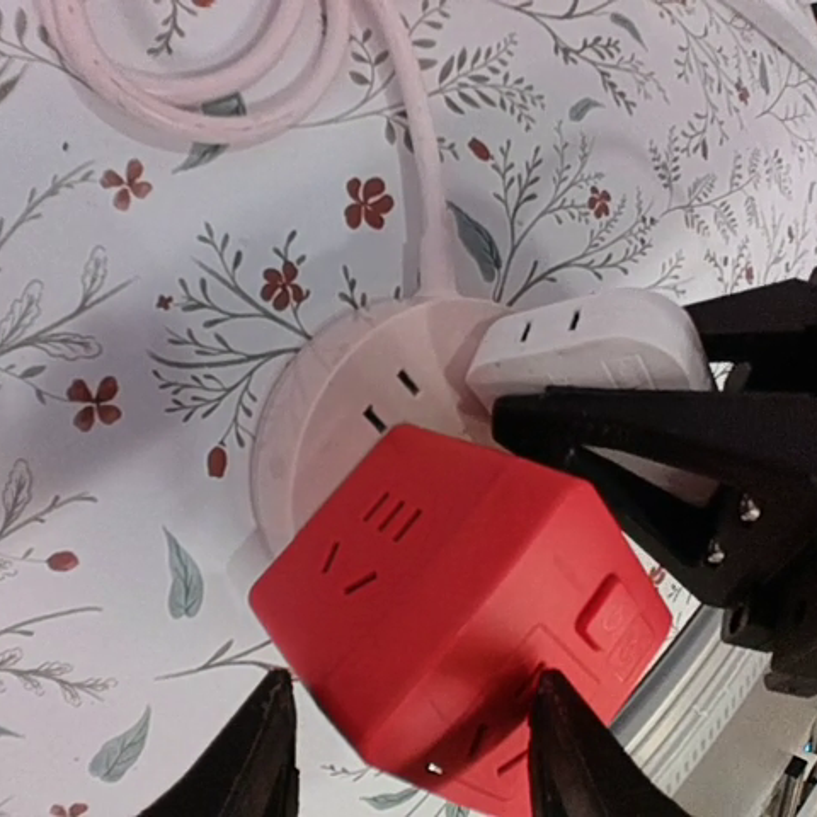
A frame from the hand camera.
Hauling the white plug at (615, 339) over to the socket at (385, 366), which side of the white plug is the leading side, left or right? Left.
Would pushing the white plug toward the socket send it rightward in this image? No.
